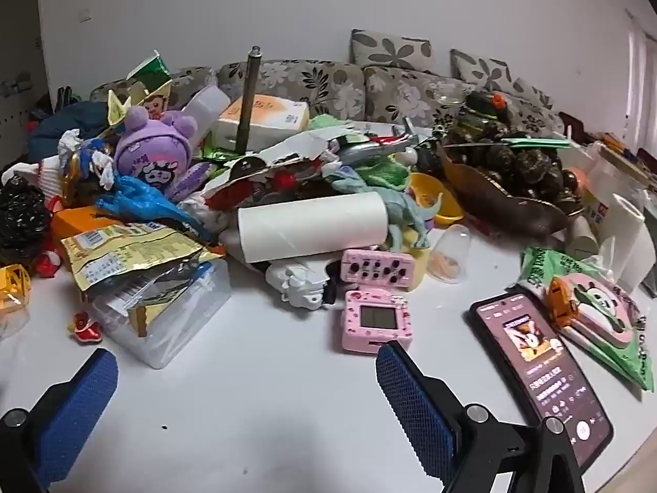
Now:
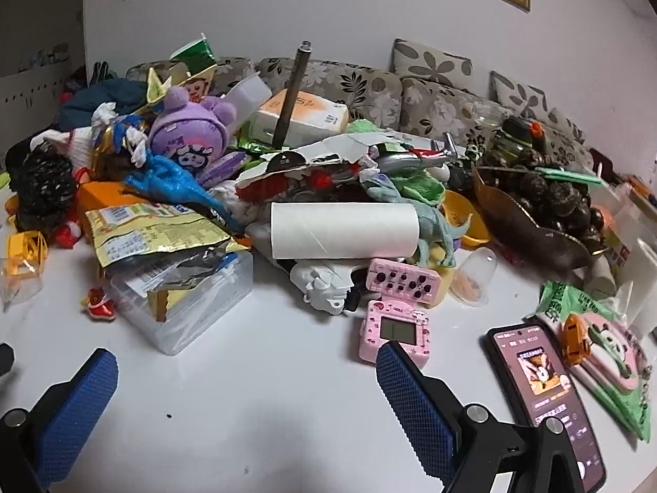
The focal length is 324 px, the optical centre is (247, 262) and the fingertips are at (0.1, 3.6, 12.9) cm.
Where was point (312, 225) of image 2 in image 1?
[280, 225]
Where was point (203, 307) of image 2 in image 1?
[185, 318]
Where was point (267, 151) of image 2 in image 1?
[230, 158]
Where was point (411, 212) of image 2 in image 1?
[377, 200]
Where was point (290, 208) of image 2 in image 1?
[257, 212]
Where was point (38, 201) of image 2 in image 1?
[15, 234]
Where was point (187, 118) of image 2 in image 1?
[149, 135]
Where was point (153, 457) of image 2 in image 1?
[153, 468]
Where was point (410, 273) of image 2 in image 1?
[383, 259]
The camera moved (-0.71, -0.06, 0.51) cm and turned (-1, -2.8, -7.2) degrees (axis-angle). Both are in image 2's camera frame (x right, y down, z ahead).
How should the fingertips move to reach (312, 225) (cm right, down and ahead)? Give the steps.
Match in image 1: (280, 225)
Lens distortion: too large to triangulate
Estimated depth: about 21.3 cm
Right of the camera = (x - centre x) * depth / focal length = (312 - 247) * 21.3 / 324 = 4.3 cm
Down from the camera = (y - centre y) * depth / focal length = (225 - 262) * 21.3 / 324 = -2.4 cm
Offset = (right, down, depth) - fingertips = (4.3, -2.4, 21.3) - (0.1, 3.6, 12.9) = (4.2, -6.0, 8.4) cm
Between the fingers? no
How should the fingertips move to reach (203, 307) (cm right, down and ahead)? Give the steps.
Match in image 1: (185, 318)
Lens distortion: small
Without the rotation = (185, 318) rotated by (1, 2.8, 7.2) degrees = (195, 305)
Shift in x = 195 - 203 = -8 px, too small to triangulate
Estimated depth: about 20.7 cm
Right of the camera = (x - centre x) * depth / focal length = (203 - 247) * 20.7 / 324 = -2.8 cm
Down from the camera = (y - centre y) * depth / focal length = (307 - 262) * 20.7 / 324 = 2.9 cm
Offset = (right, down, depth) - fingertips = (-2.8, 2.9, 20.7) - (0.1, 3.6, 12.9) = (-2.9, -0.7, 7.8) cm
Between the fingers? no
